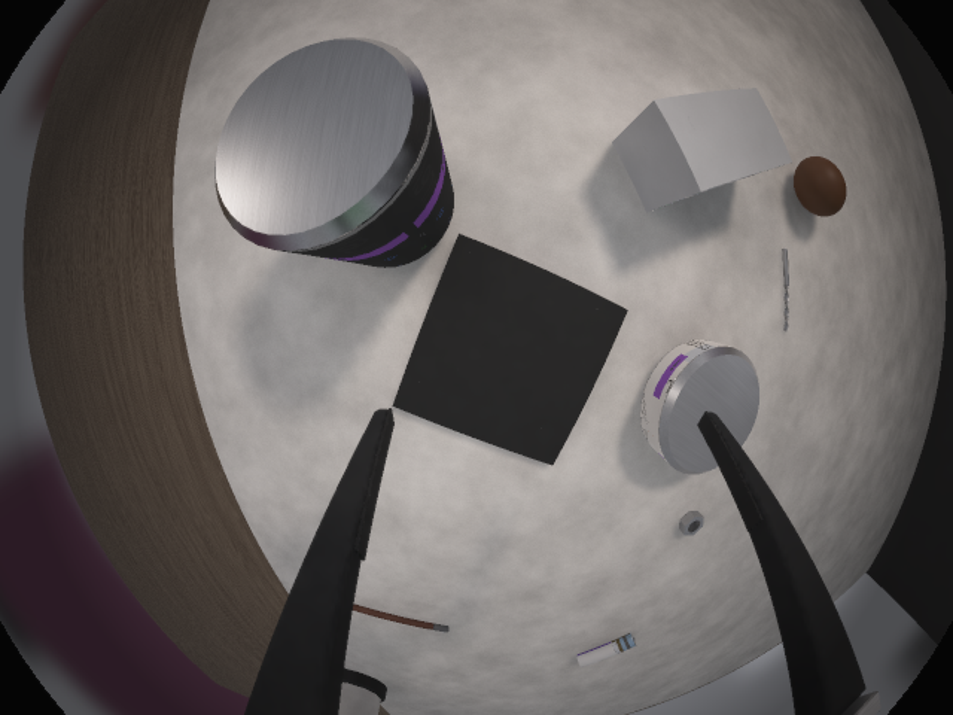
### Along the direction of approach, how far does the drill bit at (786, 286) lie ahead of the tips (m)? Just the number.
0.121

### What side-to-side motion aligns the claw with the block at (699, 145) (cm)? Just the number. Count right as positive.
8.2

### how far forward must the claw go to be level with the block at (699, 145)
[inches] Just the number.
3.7

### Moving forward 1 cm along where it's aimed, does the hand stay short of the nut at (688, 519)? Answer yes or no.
yes

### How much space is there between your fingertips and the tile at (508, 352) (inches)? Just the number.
4.1

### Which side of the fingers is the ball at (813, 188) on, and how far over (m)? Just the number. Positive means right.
0.225

